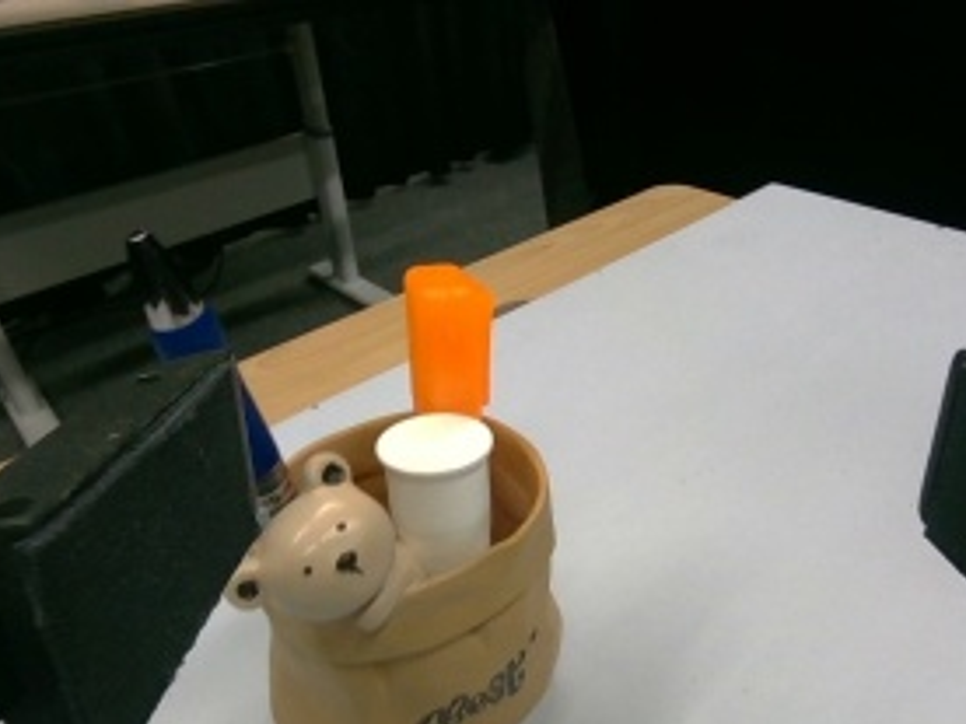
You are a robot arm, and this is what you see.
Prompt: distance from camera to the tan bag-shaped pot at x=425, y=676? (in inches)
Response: ~7.1 inches

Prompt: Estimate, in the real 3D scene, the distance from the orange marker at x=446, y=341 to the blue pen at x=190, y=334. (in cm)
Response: ~6.3 centimetres

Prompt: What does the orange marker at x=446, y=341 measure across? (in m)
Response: ~0.021 metres

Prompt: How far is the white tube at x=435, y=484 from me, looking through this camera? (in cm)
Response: ~16.7 centimetres

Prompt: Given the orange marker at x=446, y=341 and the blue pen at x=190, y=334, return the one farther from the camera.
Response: the orange marker

